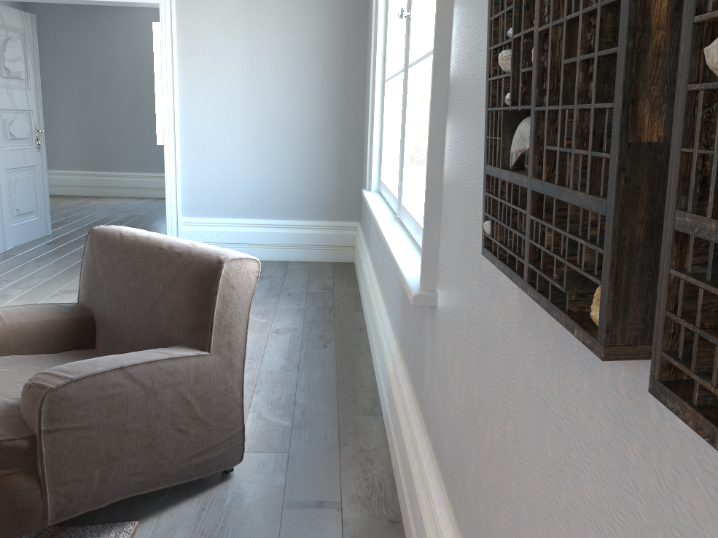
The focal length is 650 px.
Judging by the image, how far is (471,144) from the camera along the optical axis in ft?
4.52

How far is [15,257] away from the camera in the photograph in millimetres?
5410

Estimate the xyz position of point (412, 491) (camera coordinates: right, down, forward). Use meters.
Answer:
(0.15, 0.63, 1.82)

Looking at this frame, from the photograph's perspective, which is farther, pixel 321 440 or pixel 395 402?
pixel 321 440

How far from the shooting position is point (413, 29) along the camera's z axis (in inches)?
109

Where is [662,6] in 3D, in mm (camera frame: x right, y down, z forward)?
(241, -208, 511)

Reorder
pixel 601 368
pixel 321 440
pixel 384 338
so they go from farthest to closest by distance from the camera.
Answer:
pixel 384 338 → pixel 321 440 → pixel 601 368

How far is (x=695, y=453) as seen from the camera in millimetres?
530

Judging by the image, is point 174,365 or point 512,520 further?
point 174,365

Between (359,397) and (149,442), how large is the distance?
1.20 metres

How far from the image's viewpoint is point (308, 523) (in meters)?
2.01

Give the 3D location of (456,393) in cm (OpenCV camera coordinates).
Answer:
(22, 28, 147)

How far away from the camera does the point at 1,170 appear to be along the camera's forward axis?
5567mm

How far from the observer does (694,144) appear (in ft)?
1.39

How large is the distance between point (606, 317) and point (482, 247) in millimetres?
458

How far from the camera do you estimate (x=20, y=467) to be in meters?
1.63

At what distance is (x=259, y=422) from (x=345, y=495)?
625mm

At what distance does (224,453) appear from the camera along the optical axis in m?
2.15

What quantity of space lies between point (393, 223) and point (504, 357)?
6.13 feet

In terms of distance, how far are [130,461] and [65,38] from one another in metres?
8.69

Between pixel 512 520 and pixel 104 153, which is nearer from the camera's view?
pixel 512 520

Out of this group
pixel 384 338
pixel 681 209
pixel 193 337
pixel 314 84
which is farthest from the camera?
pixel 314 84

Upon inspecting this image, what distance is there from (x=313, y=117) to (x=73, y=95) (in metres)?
5.31
